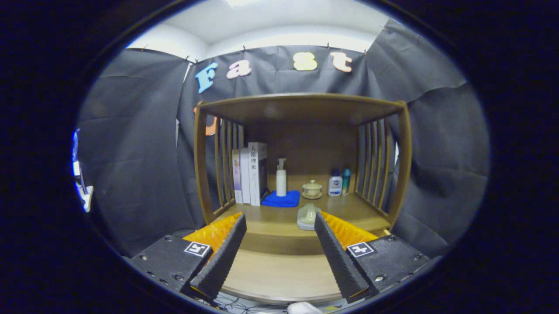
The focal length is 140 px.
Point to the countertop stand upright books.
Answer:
[251, 172]

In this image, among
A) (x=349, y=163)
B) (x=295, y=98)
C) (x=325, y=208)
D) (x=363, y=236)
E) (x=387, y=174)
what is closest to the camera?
(x=363, y=236)

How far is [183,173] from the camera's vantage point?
103.6cm

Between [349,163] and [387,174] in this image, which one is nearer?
[387,174]

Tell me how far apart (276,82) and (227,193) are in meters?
0.946

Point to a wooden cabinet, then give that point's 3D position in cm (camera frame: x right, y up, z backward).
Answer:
[198, 165], at (-23.1, -2.1, -33.4)

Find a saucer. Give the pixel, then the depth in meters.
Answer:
[312,198], 0.555 meters

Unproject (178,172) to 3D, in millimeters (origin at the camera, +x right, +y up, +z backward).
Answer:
(-959, -136, -1019)

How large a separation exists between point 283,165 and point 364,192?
385 mm

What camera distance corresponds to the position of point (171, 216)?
850 mm

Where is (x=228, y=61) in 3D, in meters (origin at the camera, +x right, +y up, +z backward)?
(-0.520, 1.053, -0.919)

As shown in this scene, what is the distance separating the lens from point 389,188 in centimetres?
79.5

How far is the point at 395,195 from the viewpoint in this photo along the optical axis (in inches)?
11.71

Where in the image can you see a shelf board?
(301, 106)

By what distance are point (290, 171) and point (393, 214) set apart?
1.555 ft

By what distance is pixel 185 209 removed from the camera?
1.030 metres

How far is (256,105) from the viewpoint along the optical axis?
0.359 m

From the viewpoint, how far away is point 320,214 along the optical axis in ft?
0.447

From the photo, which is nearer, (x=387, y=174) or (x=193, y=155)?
(x=387, y=174)

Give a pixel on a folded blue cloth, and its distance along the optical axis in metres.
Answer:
(281, 199), 0.536 metres

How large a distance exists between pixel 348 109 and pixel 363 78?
0.872 metres

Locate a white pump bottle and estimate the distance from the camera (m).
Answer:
(281,179), 0.596 m

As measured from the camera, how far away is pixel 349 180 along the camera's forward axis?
1.906 feet
